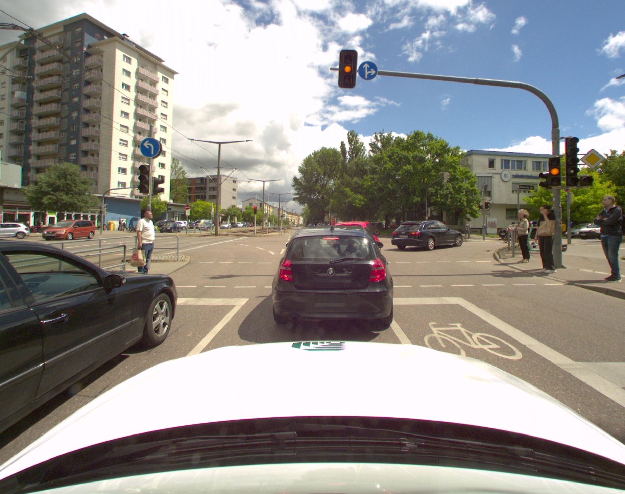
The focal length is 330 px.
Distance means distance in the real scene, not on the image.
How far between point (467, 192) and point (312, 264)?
37342 mm

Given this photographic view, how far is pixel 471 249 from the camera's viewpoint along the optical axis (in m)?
15.7

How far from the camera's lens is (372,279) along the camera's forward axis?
4284 millimetres

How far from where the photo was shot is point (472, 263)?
10756mm

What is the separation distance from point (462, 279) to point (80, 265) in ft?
25.3

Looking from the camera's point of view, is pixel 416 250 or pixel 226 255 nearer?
pixel 226 255

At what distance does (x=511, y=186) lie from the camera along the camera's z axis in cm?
4175

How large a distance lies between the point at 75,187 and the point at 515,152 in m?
59.1

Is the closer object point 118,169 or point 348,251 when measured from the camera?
point 348,251

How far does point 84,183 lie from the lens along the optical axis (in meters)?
45.5

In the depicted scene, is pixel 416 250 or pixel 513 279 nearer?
pixel 513 279

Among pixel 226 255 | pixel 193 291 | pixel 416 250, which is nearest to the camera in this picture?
pixel 193 291

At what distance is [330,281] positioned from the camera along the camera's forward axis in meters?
4.25

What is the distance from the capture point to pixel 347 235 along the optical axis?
4337 mm

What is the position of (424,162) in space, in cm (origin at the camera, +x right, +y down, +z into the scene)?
(1374, -1017, 3908)

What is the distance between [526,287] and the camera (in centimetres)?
710

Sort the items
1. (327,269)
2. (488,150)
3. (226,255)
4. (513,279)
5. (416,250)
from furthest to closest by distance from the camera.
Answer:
(488,150), (416,250), (226,255), (513,279), (327,269)

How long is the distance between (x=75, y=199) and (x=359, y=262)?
51.0m

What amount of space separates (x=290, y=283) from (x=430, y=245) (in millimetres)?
13074

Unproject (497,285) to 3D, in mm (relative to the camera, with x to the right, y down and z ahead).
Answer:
(4095, 824, 7312)

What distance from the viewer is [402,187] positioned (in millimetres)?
37239

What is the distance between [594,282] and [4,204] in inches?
2417

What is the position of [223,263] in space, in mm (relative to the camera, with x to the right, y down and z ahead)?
(-3021, 546, 11278)
